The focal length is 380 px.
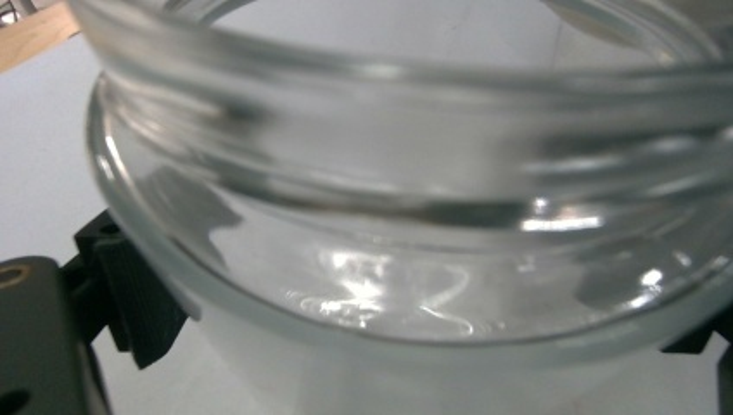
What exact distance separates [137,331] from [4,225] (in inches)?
7.61

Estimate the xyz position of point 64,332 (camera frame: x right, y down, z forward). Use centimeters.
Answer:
(-4.3, 1.8, 5.3)

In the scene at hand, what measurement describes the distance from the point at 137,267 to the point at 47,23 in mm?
415

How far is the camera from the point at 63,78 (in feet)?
0.904

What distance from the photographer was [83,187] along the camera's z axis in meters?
0.214

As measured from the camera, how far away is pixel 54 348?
0.051m

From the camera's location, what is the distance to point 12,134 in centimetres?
23.7

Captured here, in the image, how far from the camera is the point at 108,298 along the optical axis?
0.068m

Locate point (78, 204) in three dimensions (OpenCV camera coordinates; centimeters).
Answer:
(-16.0, -0.2, 20.7)

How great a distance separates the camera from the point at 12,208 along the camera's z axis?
202mm

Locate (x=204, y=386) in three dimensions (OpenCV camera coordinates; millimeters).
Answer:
(-68, 75, 156)

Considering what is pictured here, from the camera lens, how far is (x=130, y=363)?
0.159m

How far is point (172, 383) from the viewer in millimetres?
155

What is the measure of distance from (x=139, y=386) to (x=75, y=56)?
0.275 meters

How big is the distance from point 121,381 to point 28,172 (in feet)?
0.489

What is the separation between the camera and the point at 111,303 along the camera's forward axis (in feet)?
0.225
